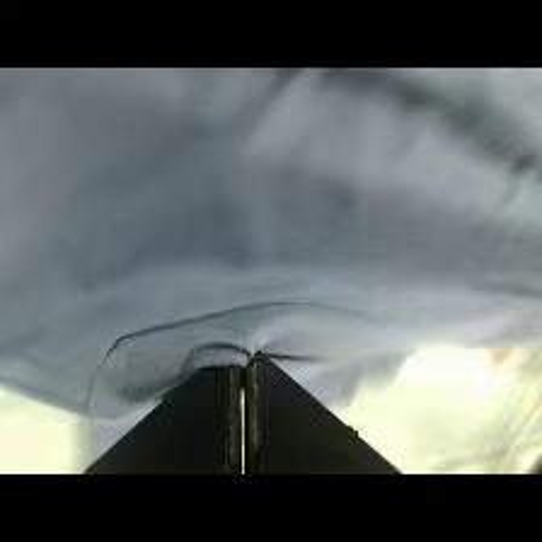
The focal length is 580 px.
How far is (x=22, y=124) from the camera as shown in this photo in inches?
6.88
